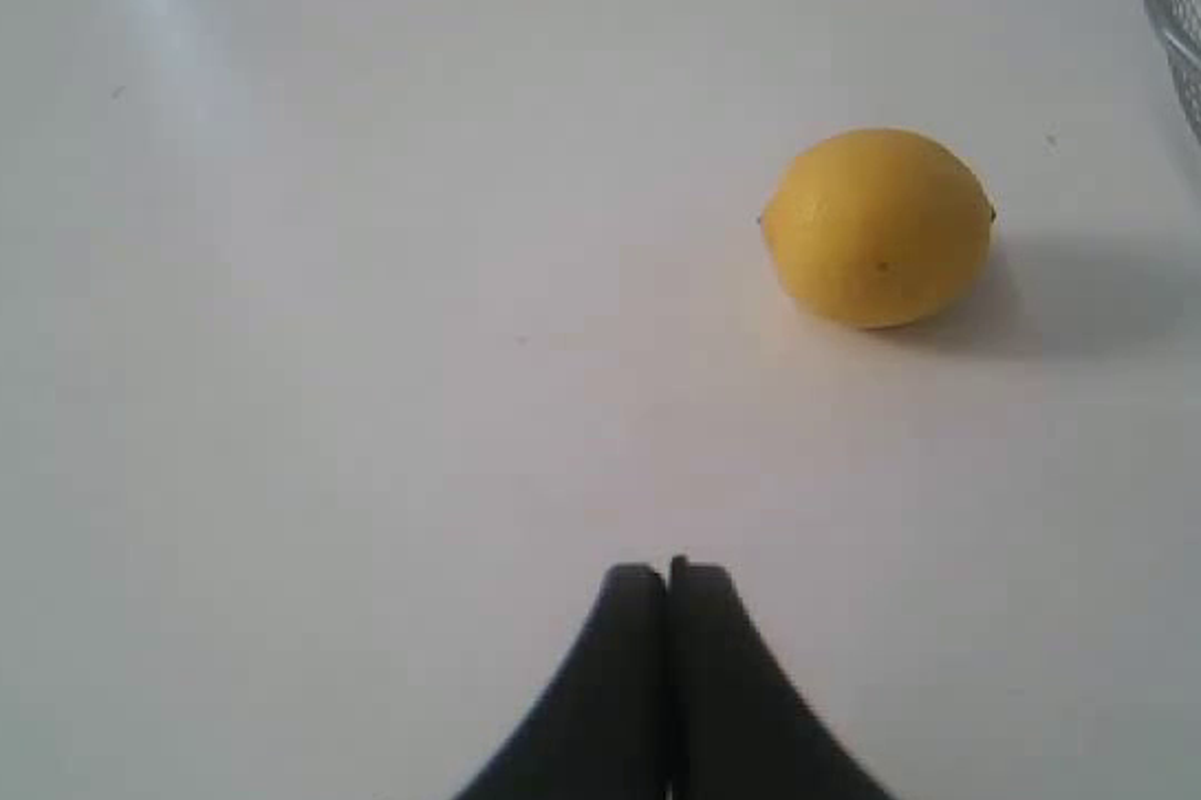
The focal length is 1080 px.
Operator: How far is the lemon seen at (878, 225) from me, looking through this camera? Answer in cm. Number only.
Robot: 28.1
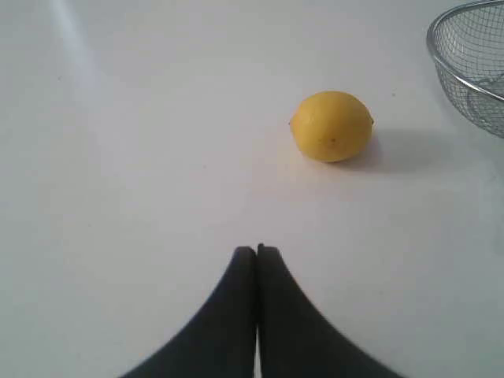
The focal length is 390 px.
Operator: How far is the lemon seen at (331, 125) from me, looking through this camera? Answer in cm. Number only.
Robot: 28.1
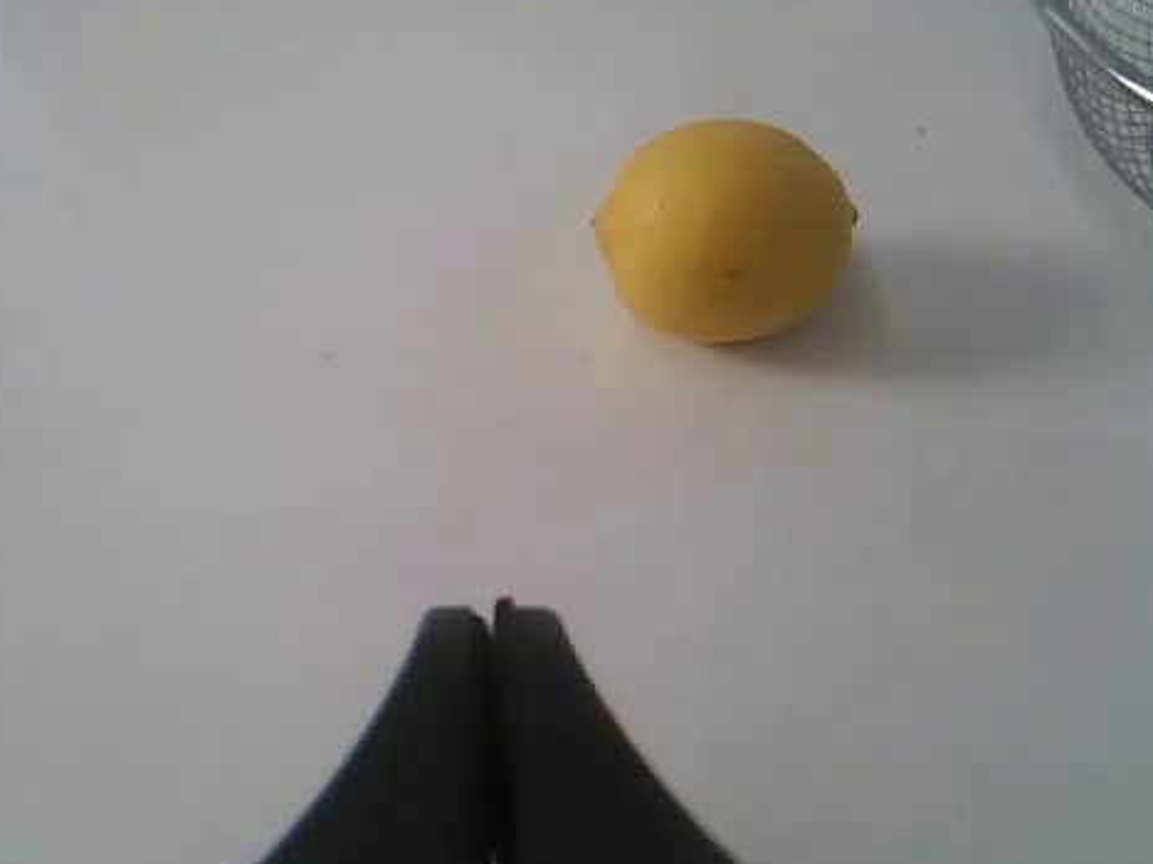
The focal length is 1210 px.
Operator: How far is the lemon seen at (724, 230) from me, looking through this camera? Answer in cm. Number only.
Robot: 28.1
